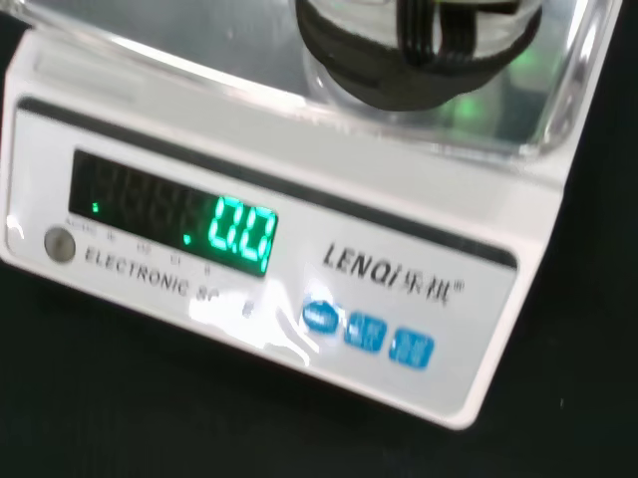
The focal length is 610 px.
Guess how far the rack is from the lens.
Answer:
This photo doesn't show any rack.
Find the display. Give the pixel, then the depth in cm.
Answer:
(x=238, y=230), 20.2 centimeters
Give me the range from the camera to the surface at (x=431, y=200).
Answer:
18.4 centimeters
